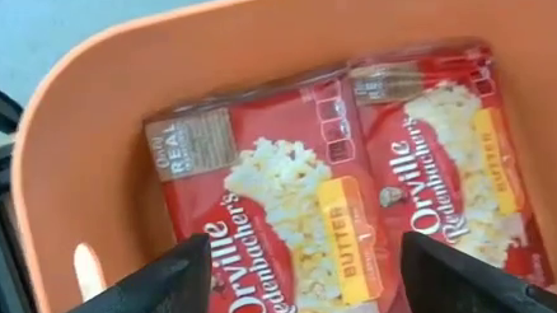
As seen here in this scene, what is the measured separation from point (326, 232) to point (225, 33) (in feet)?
0.34

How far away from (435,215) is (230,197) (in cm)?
11.1

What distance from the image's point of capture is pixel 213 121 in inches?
7.58

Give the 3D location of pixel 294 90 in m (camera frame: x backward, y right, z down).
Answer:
(-0.205, 0.008, -0.032)

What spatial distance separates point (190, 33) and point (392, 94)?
115 mm

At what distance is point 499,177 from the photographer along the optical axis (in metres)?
0.24

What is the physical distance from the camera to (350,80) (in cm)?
21.1

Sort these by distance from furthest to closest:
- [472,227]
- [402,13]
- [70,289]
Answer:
[472,227]
[402,13]
[70,289]

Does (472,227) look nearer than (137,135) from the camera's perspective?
No

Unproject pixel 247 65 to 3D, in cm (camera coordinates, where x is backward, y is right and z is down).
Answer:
(-18.7, -1.4, -4.0)

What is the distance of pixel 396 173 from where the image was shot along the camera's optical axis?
0.714 ft

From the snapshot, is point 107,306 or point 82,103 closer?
point 107,306

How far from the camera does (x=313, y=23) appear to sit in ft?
0.56

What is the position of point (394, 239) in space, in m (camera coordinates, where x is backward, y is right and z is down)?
(-0.212, 0.061, 0.043)

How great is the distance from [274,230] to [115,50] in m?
0.10

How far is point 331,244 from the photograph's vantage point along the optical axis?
0.20 meters

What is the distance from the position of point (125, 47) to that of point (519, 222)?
8.93 inches

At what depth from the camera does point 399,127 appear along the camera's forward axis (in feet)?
0.72

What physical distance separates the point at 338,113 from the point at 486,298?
0.471ft

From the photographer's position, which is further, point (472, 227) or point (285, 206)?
point (472, 227)

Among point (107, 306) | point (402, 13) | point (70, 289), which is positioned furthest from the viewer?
point (402, 13)

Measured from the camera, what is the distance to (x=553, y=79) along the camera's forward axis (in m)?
0.23

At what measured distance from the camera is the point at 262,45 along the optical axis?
0.572 ft
